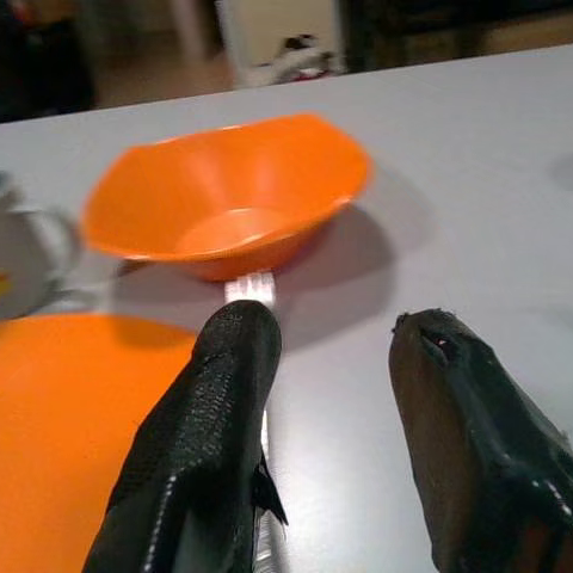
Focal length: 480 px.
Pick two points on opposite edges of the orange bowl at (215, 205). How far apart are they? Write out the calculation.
Actual size ≈ 17.4 cm
Endpoints: (84, 232), (367, 175)
Apparent size = sqrt((367 - 84)^2 + (232 - 175)^2) = 289 px
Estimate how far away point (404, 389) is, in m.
0.092
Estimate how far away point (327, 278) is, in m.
0.312
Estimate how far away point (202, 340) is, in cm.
8.2
